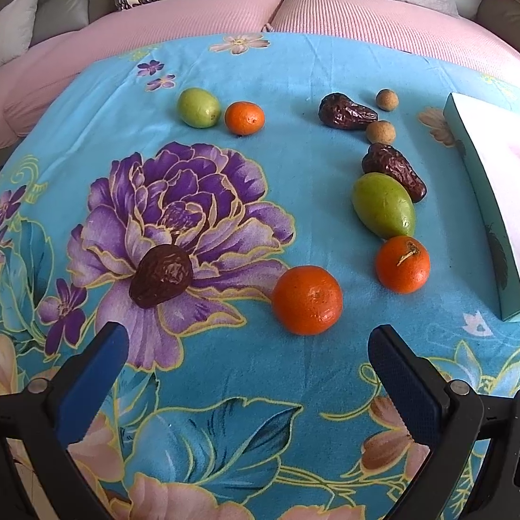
Question: Is a left pan the correct fix for the green fruit at [381, 200] being off-centre?
Answer: no

Question: If a finger tracing straight across the picture must touch the orange at [307, 298] before the dark brown wrinkled date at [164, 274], does it start from the right or left?
Answer: right

Question: Should I advise someone starting from the orange at [307, 298] to search to the left in the image for the dark brown wrinkled date?
Answer: yes

Question: If a waterline drawn on the image rose steadily from its bottom edge, which of the green fruit at [381, 200] or the orange at [307, 298] would it reach first?
Answer: the orange

